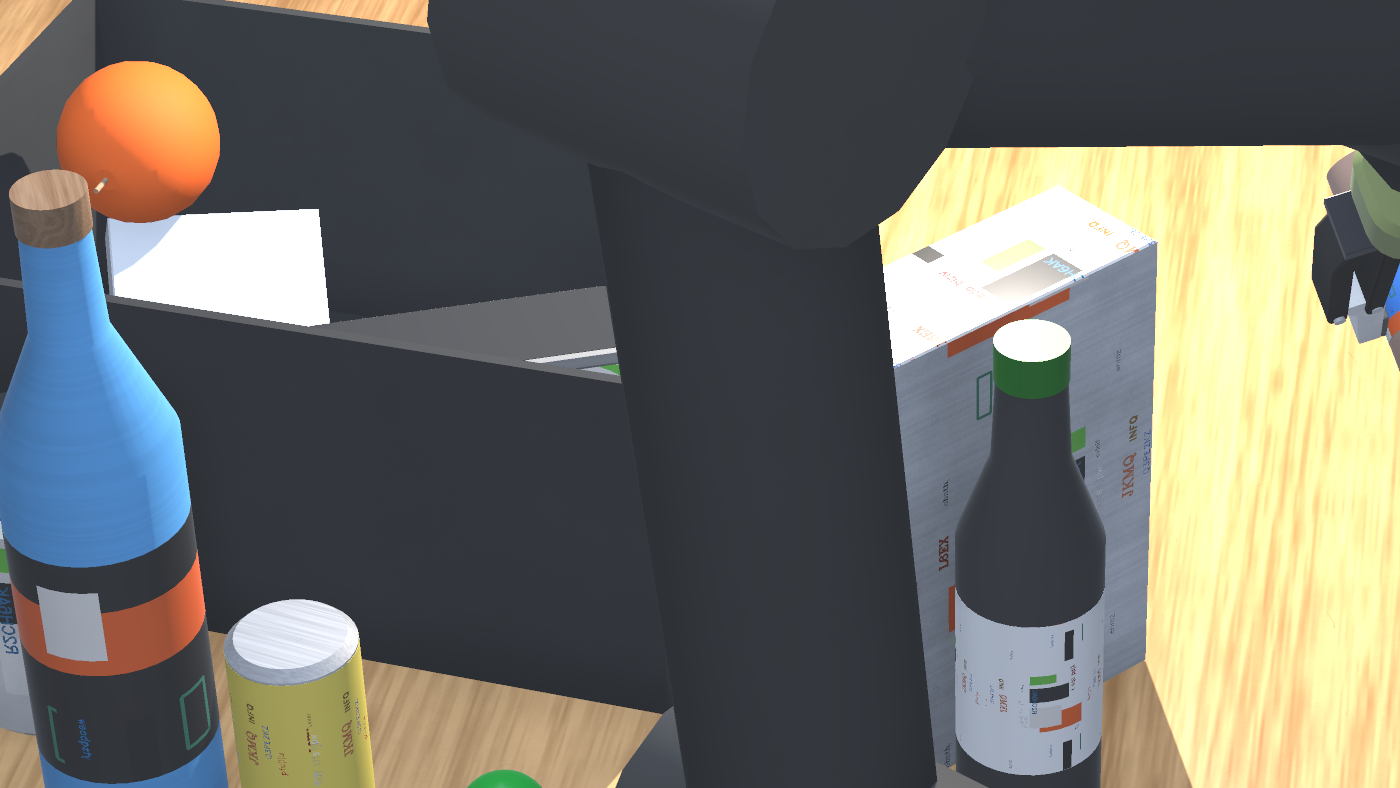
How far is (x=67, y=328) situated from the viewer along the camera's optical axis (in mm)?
1567

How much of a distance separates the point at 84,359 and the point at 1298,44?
54.5 centimetres

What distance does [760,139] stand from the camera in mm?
1105

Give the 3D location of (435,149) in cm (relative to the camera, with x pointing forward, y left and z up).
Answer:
(194.8, 12.7, 11.7)

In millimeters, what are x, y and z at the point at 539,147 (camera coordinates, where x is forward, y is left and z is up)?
(1928, 76, 117)

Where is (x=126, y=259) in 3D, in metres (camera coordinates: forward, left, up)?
(1.887, 0.266, 0.062)

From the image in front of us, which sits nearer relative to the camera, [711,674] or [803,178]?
[803,178]

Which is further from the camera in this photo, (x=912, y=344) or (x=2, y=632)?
(x=2, y=632)

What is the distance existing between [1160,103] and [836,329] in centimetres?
12.2

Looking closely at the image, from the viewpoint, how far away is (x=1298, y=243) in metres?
2.048

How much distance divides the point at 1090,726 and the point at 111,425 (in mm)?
412

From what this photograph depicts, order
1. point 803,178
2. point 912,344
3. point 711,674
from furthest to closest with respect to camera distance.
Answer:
point 912,344 > point 711,674 > point 803,178

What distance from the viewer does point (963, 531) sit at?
5.276ft

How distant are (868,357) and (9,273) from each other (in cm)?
80.0

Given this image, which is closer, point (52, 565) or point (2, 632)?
point (52, 565)

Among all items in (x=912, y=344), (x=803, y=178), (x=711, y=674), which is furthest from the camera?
(x=912, y=344)

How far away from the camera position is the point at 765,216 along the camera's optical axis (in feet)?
3.672

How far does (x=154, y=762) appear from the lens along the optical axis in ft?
5.452

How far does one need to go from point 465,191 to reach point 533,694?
0.299 meters

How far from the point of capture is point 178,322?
1720 mm

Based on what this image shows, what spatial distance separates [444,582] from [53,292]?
267 mm

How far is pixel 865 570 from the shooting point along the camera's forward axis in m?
1.260

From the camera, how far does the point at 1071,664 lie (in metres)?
1.619
